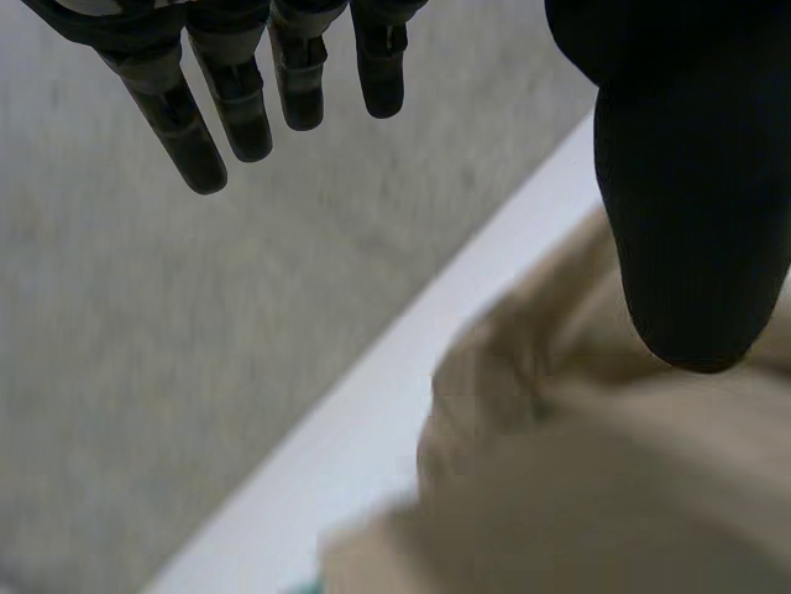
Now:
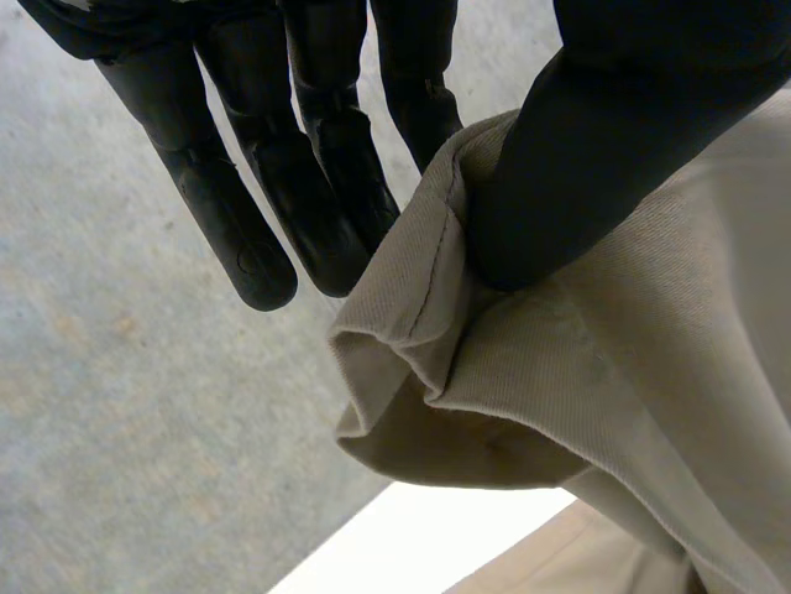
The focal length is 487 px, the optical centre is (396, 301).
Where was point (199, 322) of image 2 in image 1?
[115, 203]
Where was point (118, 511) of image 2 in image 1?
[71, 415]
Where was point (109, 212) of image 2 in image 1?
out of view
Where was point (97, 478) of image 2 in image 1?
[38, 384]
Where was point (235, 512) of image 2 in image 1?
[201, 402]
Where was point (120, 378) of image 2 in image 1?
[37, 274]
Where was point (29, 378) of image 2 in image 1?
out of view
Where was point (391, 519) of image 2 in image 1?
[366, 384]
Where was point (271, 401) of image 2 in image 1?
[216, 281]
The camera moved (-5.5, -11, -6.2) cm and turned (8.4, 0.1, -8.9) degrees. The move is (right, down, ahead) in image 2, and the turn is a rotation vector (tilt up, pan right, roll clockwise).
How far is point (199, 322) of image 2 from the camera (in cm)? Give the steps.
In image 1: (115, 203)
Lens distortion: small
With the camera's turn undone = (115, 203) rotated by (-8.4, -0.1, 8.9) degrees = (133, 234)
Shift in y = 234 - 322 = -88 px
Pixels from centre = 234 - 301 = -67 px
Depth = (focal length × move down - pixels from centre × move ahead) / shift = (487 × (-11) - (-67) × (-6.2)) / (-88) = (-5357 - 415.4) / (-88) = -5772.4 / (-88) = 65.6 cm
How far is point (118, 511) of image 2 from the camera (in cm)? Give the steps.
In image 1: (71, 415)
Lens distortion: small
With the camera's turn undone = (71, 415) rotated by (-8.4, -0.1, 8.9) degrees = (37, 438)
Shift in x = 37 - 118 = -81 px
Pixels from centre = 37 - 396 = -359 px
Depth = (focal length × move right - pixels from centre × move ahead) / shift = (487 × (-5.5) - (-359) × (-6.2)) / (-81) = (-2678.5 - 2225.8) / (-81) = -4904.3 / (-81) = 60.5 cm
